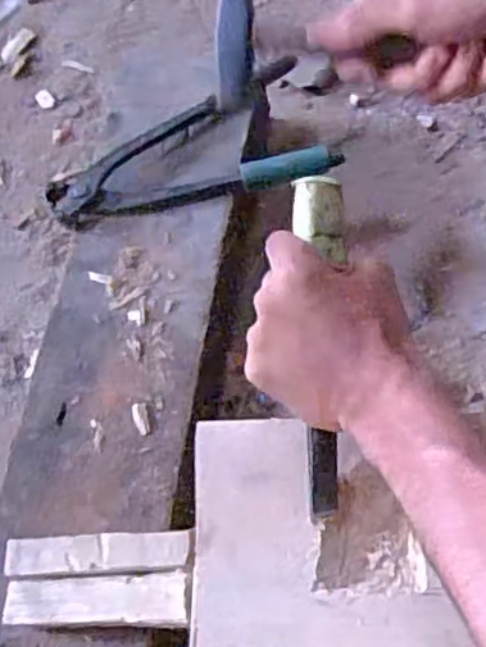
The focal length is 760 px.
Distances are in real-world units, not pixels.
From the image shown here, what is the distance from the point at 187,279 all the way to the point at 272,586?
0.711 feet

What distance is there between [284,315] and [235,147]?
8.43 inches

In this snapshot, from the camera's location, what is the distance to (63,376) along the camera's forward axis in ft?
1.74

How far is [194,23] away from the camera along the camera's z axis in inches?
28.64

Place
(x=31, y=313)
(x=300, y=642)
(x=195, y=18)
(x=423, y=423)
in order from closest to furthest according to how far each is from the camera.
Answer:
(x=423, y=423)
(x=300, y=642)
(x=31, y=313)
(x=195, y=18)

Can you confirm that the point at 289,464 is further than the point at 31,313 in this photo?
No

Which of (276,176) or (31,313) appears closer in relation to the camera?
(276,176)

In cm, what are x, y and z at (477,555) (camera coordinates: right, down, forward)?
(8.7, 8.5, 28.2)

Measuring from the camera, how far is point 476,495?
0.30 m

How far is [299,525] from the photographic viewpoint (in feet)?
1.44

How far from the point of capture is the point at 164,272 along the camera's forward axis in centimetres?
54.6

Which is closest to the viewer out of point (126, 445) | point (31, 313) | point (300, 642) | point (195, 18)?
point (300, 642)

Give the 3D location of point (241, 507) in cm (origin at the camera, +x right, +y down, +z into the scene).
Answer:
(0.1, 10.4, 44.4)

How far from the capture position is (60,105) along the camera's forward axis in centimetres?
70.1

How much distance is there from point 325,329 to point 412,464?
0.283ft

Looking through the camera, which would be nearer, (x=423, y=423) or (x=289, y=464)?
(x=423, y=423)

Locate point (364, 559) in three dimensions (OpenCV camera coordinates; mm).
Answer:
(70, 132, 436)

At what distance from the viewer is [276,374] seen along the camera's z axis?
0.41 m

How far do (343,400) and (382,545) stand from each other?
9.9cm

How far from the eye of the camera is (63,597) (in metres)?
0.45

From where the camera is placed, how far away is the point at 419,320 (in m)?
0.59

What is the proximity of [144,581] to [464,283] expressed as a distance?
0.33 metres

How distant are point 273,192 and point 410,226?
0.13 m
